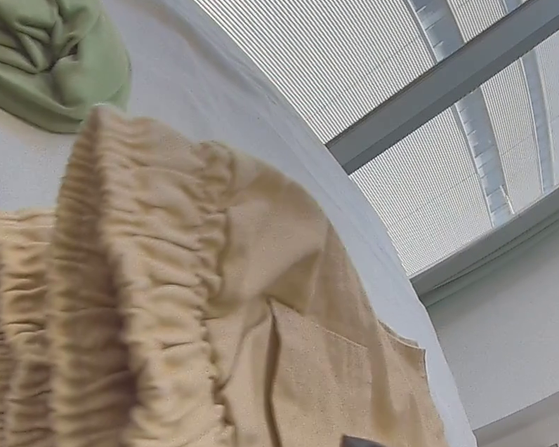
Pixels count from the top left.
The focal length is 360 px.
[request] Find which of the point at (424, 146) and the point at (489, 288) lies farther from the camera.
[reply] Looks like the point at (489, 288).
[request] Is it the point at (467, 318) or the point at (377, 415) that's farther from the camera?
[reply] The point at (467, 318) lies farther out.
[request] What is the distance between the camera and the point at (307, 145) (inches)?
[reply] Depth: 31.6 inches.
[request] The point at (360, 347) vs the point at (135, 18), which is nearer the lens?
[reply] I'd say the point at (360, 347).
